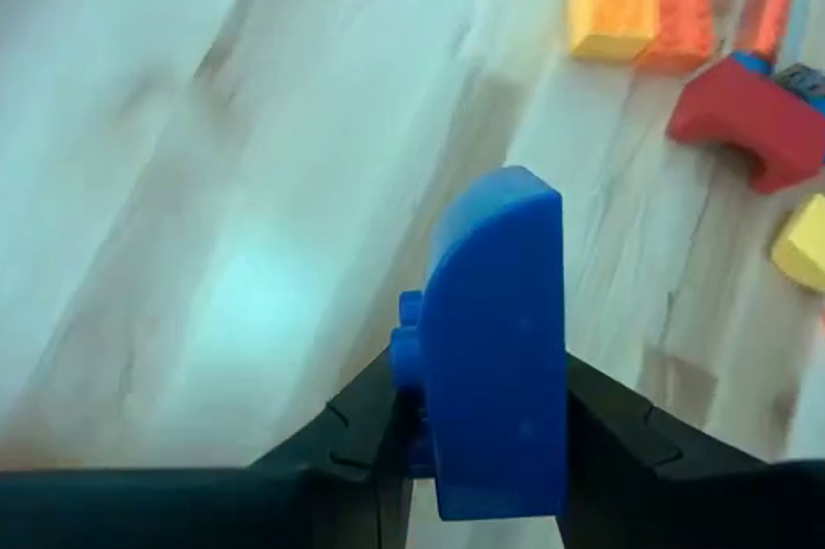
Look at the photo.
Sweeping a ruler's edge bottom-to-top across the picture, which object does it meet first, the small red block at (739, 111) or the blue block at (478, 341)? the blue block
Would a robot be mistaken if it reported that the blue block at (478, 341) appears left of the yellow cube at (824, 248) in the camera image? no
Suppose something hits the yellow cube at (824, 248) on the side next to the blue block at (478, 341). Does the yellow cube at (824, 248) move right or left in the image? right
With only the camera's flash lighting them and equally reflective surfaces, which should I tell someone will look dimmer, the small red block at (739, 111) or the blue block at (478, 341)? the small red block
Would a stick that only spans the distance from the camera to the blue block at (478, 341) be long enough to touch the yellow cube at (824, 248) from the camera? no
